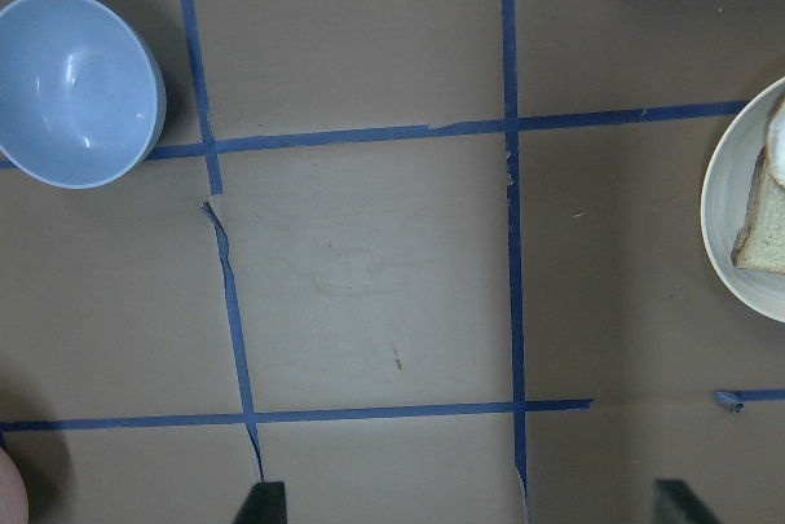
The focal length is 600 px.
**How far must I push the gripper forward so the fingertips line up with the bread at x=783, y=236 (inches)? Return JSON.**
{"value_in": 12.0}

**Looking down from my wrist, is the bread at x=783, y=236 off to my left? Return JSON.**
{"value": false}

